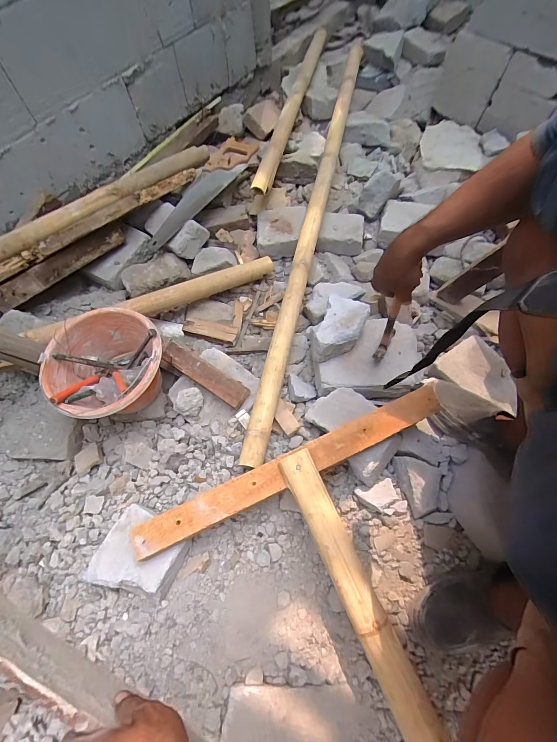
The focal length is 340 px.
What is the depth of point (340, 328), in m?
0.760
